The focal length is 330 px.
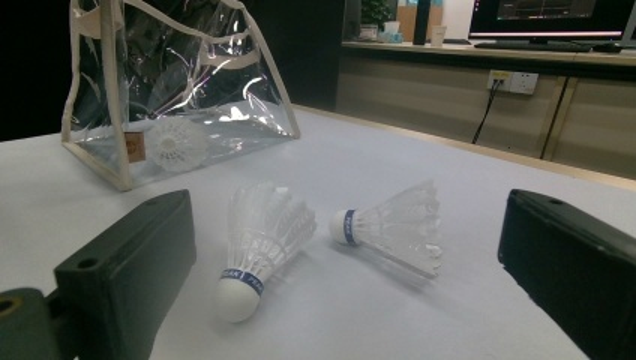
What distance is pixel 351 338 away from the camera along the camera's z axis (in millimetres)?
174

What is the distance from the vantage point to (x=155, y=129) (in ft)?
1.130

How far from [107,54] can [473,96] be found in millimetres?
1251

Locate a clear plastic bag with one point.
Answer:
(179, 83)

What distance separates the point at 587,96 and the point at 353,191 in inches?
43.33

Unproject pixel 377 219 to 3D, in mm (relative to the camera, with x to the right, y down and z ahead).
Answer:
(41, 28, 223)

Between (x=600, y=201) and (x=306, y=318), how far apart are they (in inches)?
12.57

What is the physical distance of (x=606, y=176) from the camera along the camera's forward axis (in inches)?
16.40

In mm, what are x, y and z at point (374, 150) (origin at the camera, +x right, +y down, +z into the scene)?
(76, -39, 440)

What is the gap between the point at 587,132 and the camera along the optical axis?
1048 mm

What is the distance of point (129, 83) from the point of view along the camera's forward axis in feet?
1.100

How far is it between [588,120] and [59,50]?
58.42 inches

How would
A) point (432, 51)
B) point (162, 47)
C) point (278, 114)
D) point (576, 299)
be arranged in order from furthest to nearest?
point (432, 51) → point (278, 114) → point (162, 47) → point (576, 299)

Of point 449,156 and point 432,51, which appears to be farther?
point 432,51

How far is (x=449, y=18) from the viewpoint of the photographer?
1.698 meters

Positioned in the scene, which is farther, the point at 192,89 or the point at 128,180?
the point at 192,89

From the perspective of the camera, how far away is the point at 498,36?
1404 mm

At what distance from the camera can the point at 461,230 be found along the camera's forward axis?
0.888 ft
